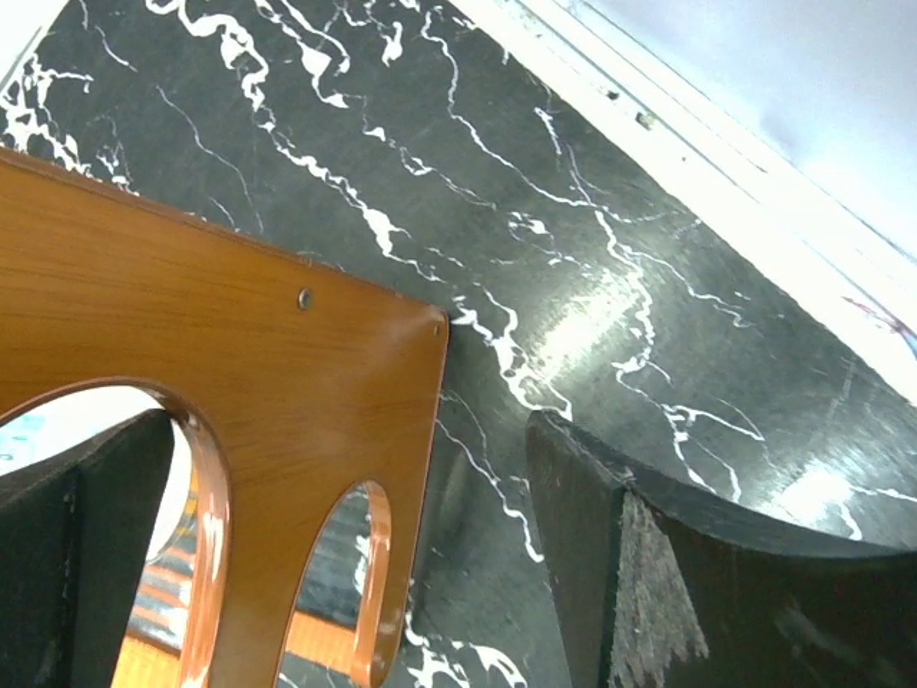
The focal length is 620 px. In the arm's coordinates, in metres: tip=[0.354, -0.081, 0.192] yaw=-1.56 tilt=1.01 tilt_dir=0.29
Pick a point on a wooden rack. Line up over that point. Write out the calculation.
Wooden rack: pixel (29, 258)
Going straight down, the gripper lands at: (501, 409)
Gap right in the picture: about -0.033 m
Gap up in the picture: about 0.030 m
Picture right, in the arm's axes = (cos(yaw), sin(yaw)) = (cos(-1.56), sin(-1.56)) = (0.011, -1.000)
Picture up, in the arm's axes = (-sin(yaw), cos(yaw)) = (1.000, 0.011)
Move = gap right * picture right + gap up * picture up = -0.033 * (0.011, -1.000) + 0.030 * (1.000, 0.011) = (0.030, 0.033) m
Goal = tip + move = (0.354, -0.081) + (0.030, 0.033) = (0.384, -0.048) m
Length of the move = sqrt(0.030^2 + 0.033^2) = 0.045 m
Lined up already (within 0.02 m)? 0.045 >= 0.02, so no
